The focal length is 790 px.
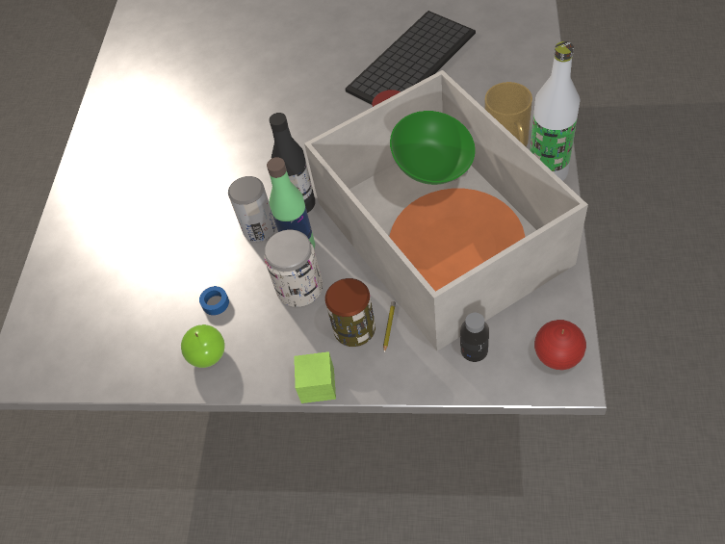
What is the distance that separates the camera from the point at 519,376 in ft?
4.267

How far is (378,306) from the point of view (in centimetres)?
140.4

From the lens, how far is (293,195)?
4.446 ft

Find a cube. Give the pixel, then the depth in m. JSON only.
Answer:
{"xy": [315, 377], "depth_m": 1.274}

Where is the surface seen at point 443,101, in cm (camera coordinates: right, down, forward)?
(15.5, -32.7, 152.3)

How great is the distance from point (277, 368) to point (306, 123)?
574 millimetres

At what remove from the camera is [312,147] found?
4.599 ft

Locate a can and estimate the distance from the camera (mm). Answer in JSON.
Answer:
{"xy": [252, 208], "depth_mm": 1427}

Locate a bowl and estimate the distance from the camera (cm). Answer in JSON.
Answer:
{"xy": [431, 147], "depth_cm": 147.0}

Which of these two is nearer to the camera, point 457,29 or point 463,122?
point 463,122

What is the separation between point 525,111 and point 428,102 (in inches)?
7.11

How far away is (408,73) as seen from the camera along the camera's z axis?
170.2 centimetres

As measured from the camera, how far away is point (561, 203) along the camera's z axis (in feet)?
4.344

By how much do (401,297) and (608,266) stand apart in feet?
3.568

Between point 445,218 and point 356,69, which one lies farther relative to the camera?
point 356,69

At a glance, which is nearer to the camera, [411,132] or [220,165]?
[411,132]

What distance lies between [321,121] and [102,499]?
112.0cm

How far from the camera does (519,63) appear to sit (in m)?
1.709

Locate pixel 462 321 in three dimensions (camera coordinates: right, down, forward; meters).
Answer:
(0.166, 0.081, 1.315)

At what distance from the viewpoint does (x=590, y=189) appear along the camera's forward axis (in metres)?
2.408

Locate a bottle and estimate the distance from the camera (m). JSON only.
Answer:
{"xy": [292, 158], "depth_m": 1.416}
